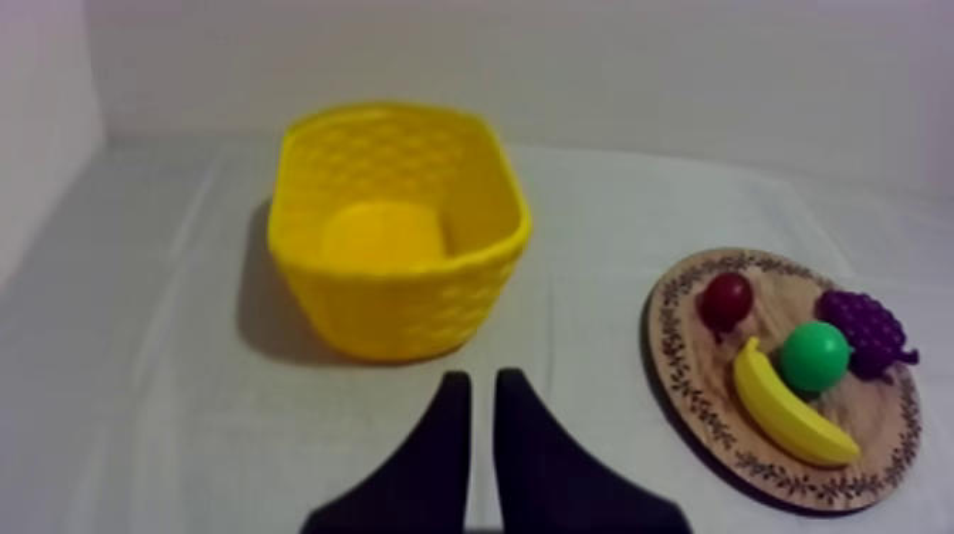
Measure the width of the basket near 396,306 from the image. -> 18 centimetres.
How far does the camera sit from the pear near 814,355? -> 42 centimetres.
